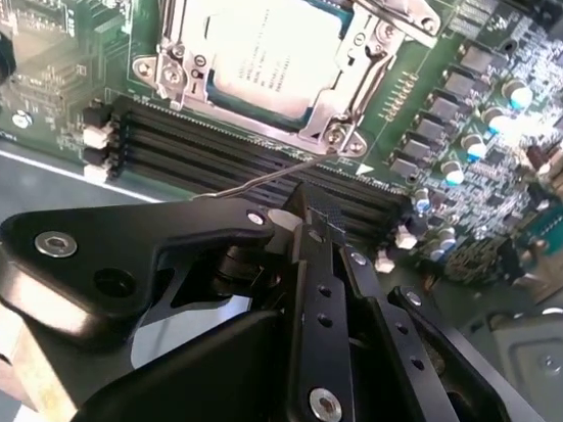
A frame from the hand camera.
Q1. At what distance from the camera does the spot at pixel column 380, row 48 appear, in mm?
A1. Its depth is about 143 mm.

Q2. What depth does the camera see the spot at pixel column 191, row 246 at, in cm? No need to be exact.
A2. Somewhere near 9 cm.

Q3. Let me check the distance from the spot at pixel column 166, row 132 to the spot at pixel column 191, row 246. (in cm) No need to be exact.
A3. About 10 cm, straight-line.

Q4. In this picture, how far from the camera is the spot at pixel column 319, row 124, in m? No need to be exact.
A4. Somewhere near 0.16 m.

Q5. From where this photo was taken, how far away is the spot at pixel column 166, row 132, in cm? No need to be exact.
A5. Looks like 18 cm.

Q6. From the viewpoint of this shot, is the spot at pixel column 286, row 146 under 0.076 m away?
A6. nope

